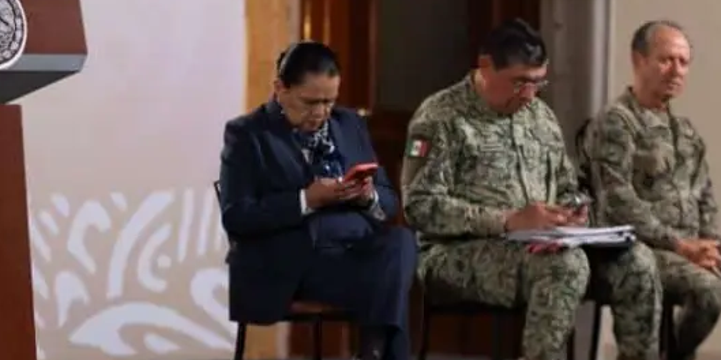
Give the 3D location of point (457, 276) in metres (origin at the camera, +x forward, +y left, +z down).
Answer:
(11.48, -0.24, 0.24)

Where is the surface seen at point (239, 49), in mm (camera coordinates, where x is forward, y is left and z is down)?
(15396, 410, -440)

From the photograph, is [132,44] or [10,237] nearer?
[10,237]

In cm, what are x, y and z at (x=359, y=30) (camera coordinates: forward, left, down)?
(1672, 0, -55)

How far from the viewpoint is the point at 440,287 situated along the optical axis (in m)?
11.6

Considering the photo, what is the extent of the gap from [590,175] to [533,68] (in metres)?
0.91

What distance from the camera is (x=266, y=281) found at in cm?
1095

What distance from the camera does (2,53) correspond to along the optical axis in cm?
562

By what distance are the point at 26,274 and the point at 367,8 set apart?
1093 cm

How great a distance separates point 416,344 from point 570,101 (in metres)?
1.42

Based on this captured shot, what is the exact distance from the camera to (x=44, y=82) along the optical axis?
582cm

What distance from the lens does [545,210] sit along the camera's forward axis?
1109cm

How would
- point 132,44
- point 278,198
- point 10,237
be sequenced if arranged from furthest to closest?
1. point 132,44
2. point 278,198
3. point 10,237

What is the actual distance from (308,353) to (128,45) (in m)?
2.00

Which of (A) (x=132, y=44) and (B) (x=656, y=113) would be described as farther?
(A) (x=132, y=44)

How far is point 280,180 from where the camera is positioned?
10872mm

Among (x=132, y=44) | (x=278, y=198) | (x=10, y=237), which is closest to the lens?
(x=10, y=237)

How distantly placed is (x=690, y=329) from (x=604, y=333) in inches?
137

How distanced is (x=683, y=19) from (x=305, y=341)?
206 centimetres

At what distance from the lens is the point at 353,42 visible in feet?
54.9

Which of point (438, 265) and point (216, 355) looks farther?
point (216, 355)

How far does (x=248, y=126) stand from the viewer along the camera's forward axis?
10921 millimetres

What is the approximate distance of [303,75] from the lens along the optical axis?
425 inches
